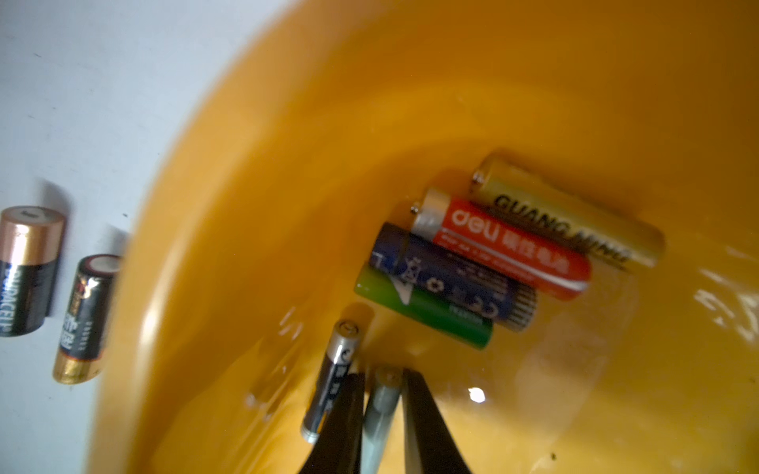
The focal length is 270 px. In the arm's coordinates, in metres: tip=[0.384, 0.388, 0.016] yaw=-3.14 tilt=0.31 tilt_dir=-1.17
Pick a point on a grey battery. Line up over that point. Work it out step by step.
Grey battery: pixel (380, 406)
Going straight down, the gripper lands at: (379, 387)
Offset right in the picture ≈ 0.000 m
Offset up in the picture ≈ -0.003 m
Picture right, in the arm's axes = (cos(yaw), sin(yaw)) = (cos(-3.14), sin(-3.14)) = (-1.000, -0.002)
Picture up, in the arm's axes = (-sin(yaw), cos(yaw)) = (0.002, -1.000)
Move = offset right × picture right + offset up × picture up = 0.000 × (-1.000, -0.002) + (-0.003) × (0.002, -1.000) = (0.000, 0.003) m
Goal = tip + move = (0.384, 0.388) + (0.000, 0.003) = (0.384, 0.391) m
Length of the move = √(0.000² + 0.003²) = 0.003 m
Lined up to begin with (within 0.02 m)? 0.003 < 0.02, so yes
